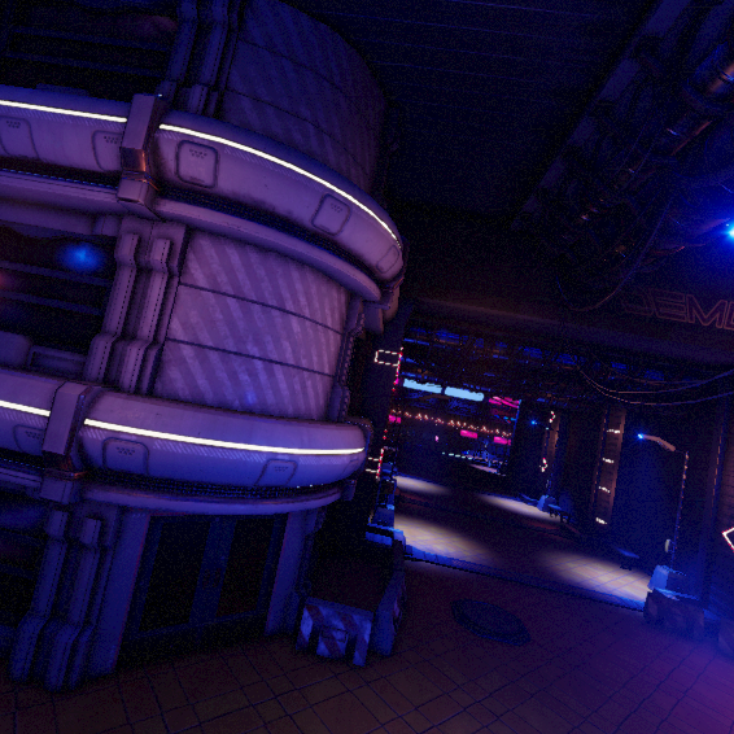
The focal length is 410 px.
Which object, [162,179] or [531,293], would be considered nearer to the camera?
[162,179]

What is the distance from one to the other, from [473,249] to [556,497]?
23.2 m

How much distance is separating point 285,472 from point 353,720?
4.32 m

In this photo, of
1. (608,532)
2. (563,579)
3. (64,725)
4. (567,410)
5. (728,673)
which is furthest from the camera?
(567,410)

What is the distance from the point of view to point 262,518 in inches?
343

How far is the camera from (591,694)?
925 centimetres

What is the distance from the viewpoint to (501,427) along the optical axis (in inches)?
2500

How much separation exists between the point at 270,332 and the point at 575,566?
17.8 m

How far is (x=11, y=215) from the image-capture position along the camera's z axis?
764 cm

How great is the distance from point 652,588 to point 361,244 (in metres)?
18.6

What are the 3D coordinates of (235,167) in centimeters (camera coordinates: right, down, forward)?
(-211, -319, 657)

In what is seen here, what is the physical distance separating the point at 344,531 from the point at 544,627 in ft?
21.6

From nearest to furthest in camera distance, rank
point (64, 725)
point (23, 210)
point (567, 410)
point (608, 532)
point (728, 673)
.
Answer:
point (64, 725)
point (23, 210)
point (728, 673)
point (608, 532)
point (567, 410)

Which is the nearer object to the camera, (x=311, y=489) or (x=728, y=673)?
(x=311, y=489)

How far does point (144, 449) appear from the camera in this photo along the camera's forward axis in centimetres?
611

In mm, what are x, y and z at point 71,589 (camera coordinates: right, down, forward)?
(-4858, 3654, 6793)

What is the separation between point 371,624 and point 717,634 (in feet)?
41.4

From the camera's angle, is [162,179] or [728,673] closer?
[162,179]

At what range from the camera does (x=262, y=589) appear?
8.82 metres

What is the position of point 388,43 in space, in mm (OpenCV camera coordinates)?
(438, -6747, 8570)

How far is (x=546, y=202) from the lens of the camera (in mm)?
12097

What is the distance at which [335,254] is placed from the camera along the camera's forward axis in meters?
7.90

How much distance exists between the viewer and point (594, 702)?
8.99 meters
